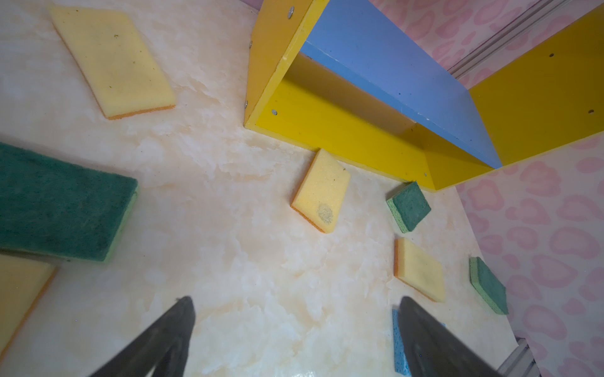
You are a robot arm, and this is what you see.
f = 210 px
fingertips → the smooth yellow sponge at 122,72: 27.9 centimeters.
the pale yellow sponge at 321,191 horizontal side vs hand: Right.
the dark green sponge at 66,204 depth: 16.7 centimeters.
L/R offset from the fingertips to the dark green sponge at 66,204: Left: 17.9 centimeters.
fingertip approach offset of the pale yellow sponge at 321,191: 21.8 centimeters.
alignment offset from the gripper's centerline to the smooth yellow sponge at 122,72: Left: 17.9 centimeters, then up: 9.0 centimeters.
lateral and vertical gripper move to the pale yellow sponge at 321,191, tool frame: Right: 4.4 centimeters, then down: 5.8 centimeters.
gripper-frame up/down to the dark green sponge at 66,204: Up: 0.2 centimeters.
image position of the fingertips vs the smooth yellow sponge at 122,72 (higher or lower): Lower.
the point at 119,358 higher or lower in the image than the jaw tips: Lower.
